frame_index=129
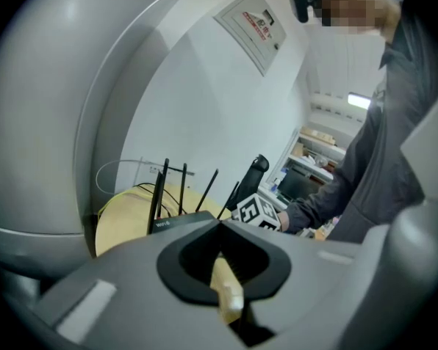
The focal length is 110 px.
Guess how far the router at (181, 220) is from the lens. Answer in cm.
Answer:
32.9
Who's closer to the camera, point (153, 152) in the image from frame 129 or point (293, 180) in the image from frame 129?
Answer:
point (153, 152) in the image from frame 129
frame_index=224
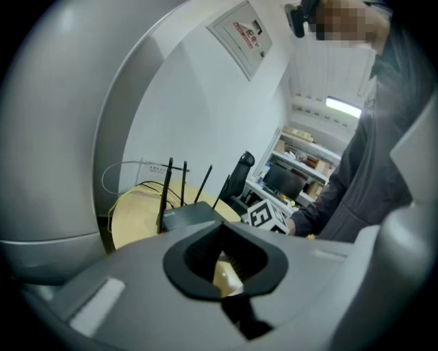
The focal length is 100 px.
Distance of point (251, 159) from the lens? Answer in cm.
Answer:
129.2
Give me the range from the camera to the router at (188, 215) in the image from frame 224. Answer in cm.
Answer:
35.2
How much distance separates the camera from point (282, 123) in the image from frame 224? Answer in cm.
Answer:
177.0
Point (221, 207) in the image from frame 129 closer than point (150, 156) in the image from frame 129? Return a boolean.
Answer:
False
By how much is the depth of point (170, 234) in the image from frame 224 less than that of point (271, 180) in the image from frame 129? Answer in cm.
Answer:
171.0
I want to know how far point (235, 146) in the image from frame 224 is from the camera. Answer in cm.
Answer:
85.8
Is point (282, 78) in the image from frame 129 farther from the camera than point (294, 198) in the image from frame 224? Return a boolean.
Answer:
False
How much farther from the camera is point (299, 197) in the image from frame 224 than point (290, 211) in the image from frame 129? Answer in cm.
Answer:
161.2
